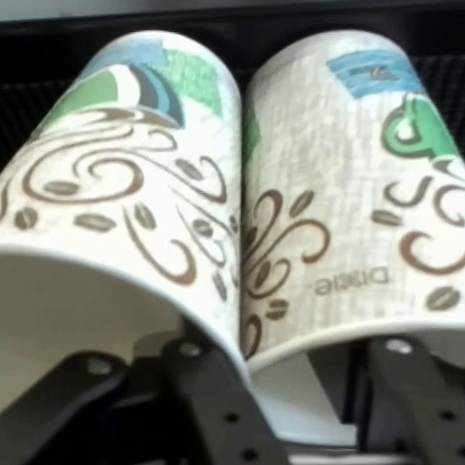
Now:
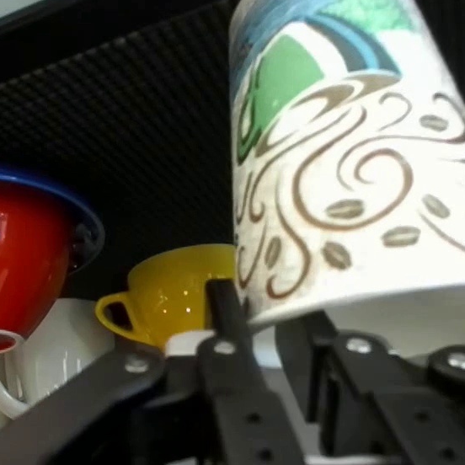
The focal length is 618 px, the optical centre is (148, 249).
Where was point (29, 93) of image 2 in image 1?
out of view
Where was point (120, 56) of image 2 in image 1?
out of view
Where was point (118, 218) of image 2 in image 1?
out of view
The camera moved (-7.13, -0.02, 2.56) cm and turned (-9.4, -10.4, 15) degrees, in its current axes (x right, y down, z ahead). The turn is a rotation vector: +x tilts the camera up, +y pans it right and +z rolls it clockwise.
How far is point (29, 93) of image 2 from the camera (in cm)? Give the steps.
In image 1: out of view, so can't triangulate
Depth ≈ 22.9 cm
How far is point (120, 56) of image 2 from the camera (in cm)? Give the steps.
In image 1: out of view, so can't triangulate
Depth ≈ 21.7 cm
